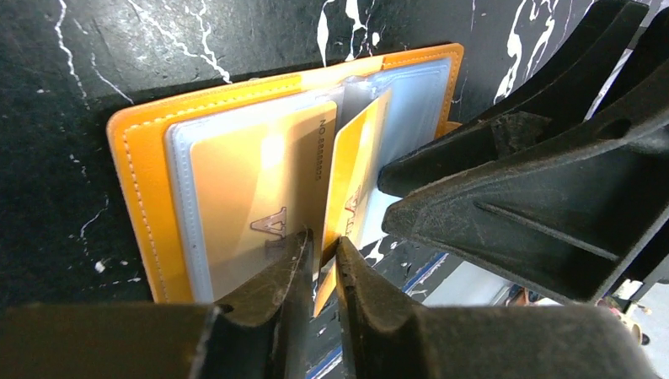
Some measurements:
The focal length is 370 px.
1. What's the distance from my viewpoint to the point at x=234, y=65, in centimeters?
10.4
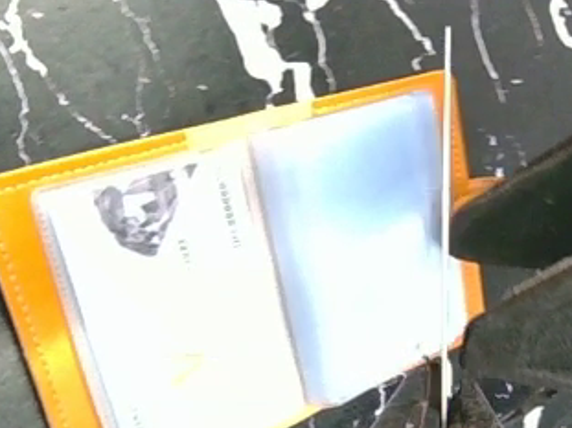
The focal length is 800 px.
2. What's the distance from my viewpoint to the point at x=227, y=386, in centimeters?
25.2
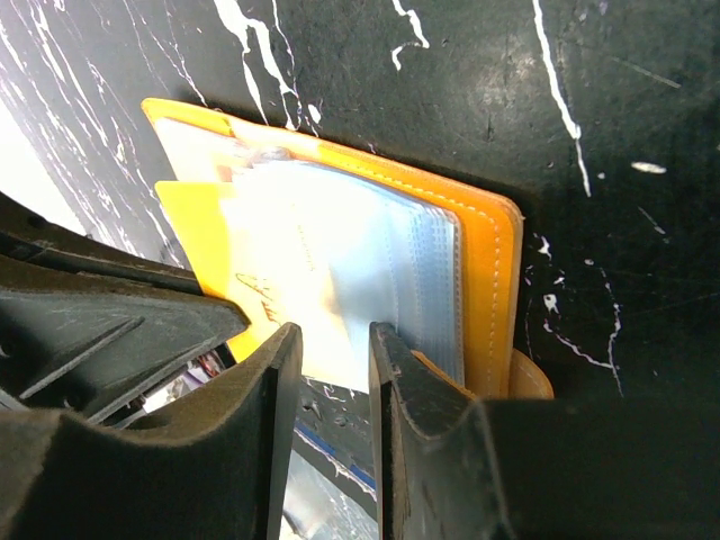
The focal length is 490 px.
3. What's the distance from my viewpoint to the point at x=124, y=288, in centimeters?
16.5
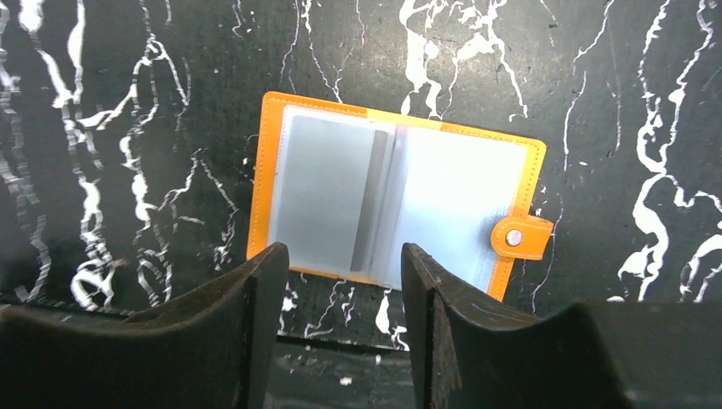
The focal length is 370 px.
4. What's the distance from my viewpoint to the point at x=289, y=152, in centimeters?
20.9
